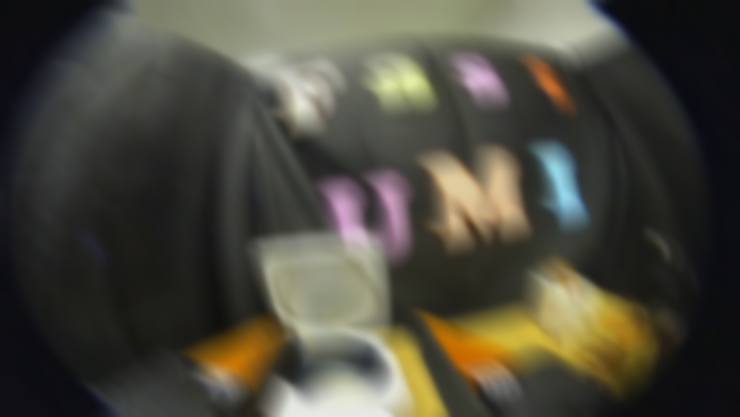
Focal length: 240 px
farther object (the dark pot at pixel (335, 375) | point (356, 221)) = point (356, 221)
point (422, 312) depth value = 29.2 in
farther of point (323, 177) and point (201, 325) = point (323, 177)
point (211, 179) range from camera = 25.4 in
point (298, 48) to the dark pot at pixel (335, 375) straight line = 55.1 in
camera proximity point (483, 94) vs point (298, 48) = point (483, 94)
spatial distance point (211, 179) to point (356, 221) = 20.3 in
